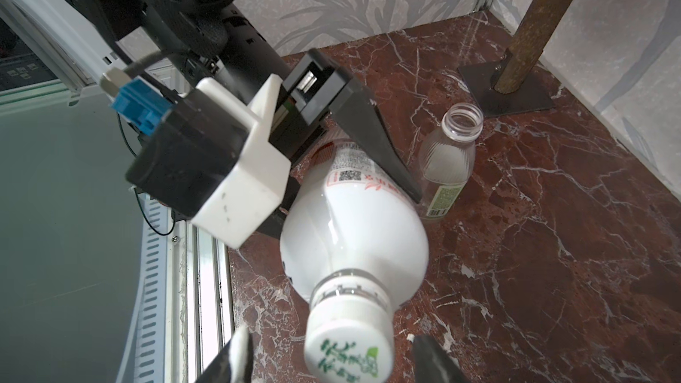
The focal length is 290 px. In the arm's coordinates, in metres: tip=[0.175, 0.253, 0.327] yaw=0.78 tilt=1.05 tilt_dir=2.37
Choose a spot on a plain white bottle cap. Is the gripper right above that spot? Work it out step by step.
Plain white bottle cap: at (349, 333)
Spot straight below the gripper: (331, 346)
Error right in the image: about 0.006 m
Error up in the image: about 0.003 m
Image right, in the arm's axes = (cos(yaw), sin(yaw)) = (cos(0.78), sin(0.78)) = (0.711, 0.703)
Image up, in the arm's axes = (-sin(yaw), cos(yaw)) = (-0.703, 0.711)
Move = error right * image right + error up * image up = 0.006 * (0.711, 0.703) + 0.003 * (-0.703, 0.711) = (0.002, 0.006) m
Goal = tip + move = (0.175, 0.253) + (0.002, 0.006) = (0.177, 0.259) m
Distance to move = sqrt(0.002^2 + 0.006^2) = 0.006 m
Lined up (within 0.02 m)? 0.006 < 0.02, so yes
